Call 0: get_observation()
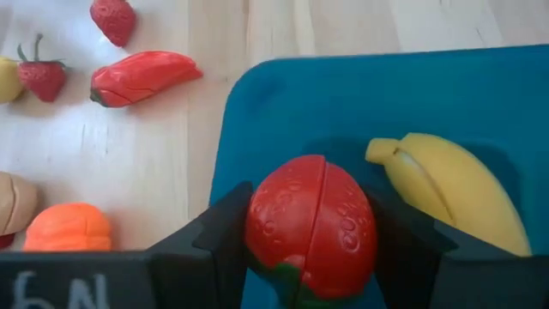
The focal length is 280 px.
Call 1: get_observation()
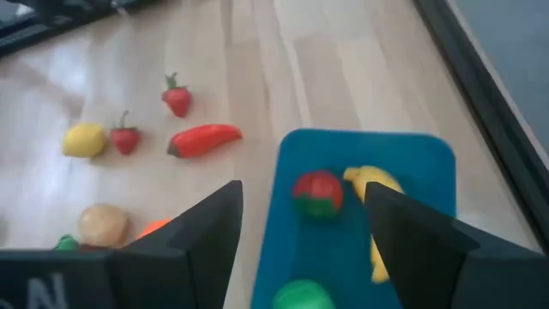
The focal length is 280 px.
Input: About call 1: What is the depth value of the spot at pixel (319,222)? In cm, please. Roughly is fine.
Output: 26 centimeters
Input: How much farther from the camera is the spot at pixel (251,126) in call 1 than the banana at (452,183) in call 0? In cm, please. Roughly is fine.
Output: 22 centimeters
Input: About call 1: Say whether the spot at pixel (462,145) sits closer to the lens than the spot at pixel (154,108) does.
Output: yes
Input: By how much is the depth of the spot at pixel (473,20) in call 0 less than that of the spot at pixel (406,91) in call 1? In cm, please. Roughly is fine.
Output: 14 centimeters
